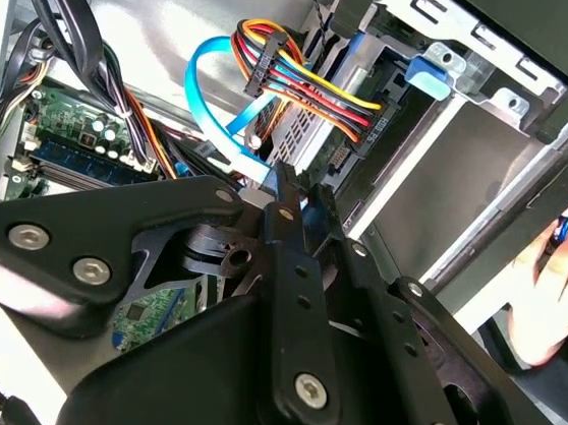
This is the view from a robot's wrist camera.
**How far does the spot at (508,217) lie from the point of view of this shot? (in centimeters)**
17.6

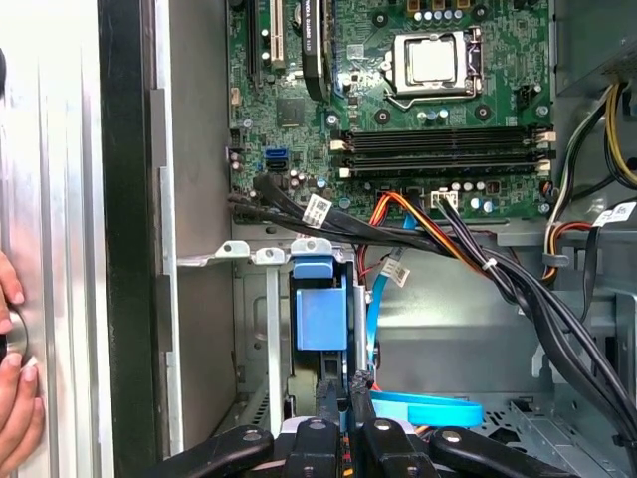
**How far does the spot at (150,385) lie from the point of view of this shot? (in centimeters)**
15.6

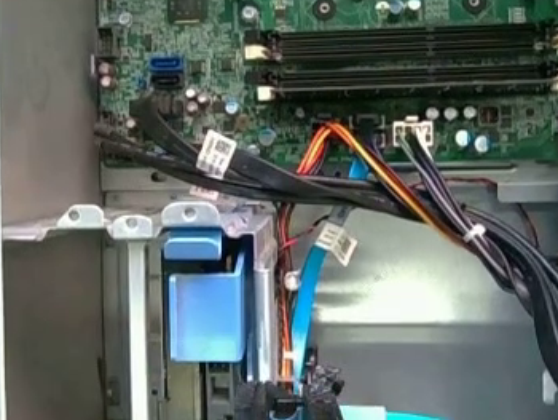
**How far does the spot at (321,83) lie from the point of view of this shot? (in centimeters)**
31.1

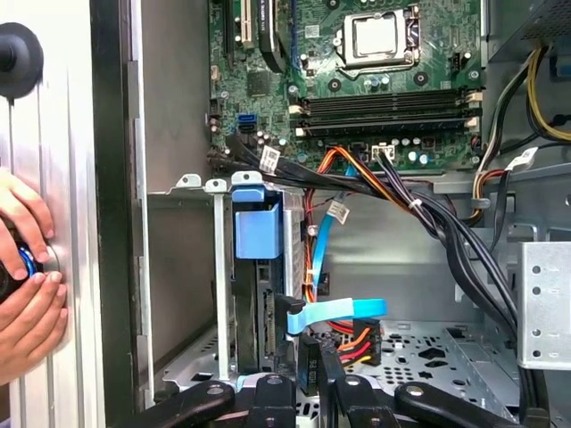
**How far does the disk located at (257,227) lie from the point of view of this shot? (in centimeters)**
19.4

